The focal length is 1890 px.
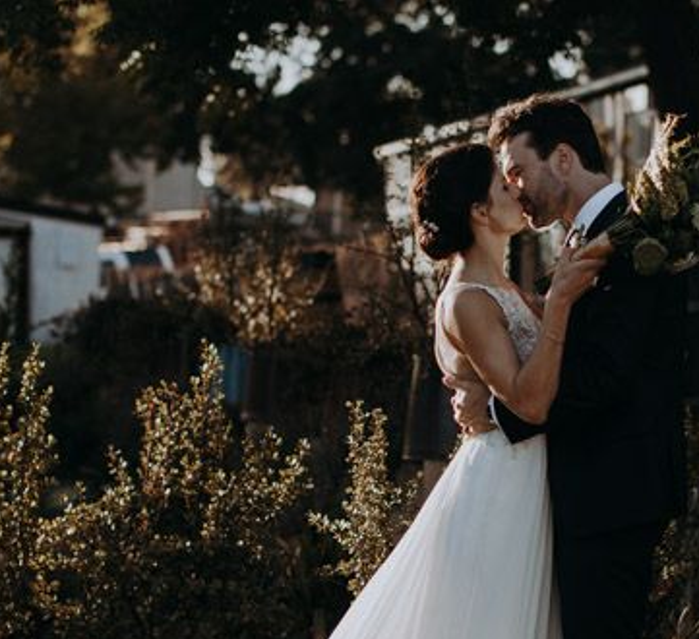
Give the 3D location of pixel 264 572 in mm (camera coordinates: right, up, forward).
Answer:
(-349, -1036, 7709)

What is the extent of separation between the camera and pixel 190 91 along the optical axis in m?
17.0

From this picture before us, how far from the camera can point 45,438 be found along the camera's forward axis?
7419mm

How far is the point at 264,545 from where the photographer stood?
7676 millimetres

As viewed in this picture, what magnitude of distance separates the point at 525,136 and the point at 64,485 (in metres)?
8.56

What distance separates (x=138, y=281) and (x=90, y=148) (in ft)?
93.2

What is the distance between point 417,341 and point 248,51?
6197 millimetres

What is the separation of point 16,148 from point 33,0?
3733cm

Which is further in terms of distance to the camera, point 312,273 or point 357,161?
point 357,161

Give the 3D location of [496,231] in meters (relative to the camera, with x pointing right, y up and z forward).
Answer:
(0.42, 0.25, 5.40)

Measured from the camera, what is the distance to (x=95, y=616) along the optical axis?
7.43 metres

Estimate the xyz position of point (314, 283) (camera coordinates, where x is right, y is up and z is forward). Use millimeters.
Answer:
(-270, 275, 14553)

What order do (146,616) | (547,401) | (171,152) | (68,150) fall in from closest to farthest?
(547,401), (146,616), (171,152), (68,150)

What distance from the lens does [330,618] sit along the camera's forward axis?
8761mm

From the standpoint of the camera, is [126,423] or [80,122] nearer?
[126,423]

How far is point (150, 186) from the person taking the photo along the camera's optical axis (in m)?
74.4

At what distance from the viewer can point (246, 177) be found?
1320 inches

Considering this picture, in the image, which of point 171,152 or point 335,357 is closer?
point 335,357

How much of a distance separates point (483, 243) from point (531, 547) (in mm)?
870

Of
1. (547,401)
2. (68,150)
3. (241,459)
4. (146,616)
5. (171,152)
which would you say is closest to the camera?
(547,401)

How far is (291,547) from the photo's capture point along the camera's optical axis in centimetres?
876

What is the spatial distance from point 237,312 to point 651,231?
358 inches

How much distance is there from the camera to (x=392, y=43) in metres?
26.1
